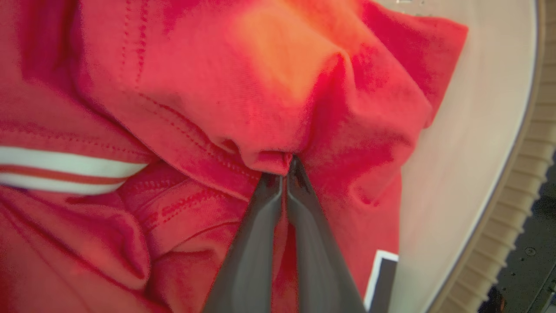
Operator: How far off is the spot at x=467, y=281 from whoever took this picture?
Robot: 63 millimetres
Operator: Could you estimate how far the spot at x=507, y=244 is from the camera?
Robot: 59 millimetres
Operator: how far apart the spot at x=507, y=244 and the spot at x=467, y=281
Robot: 16 millimetres
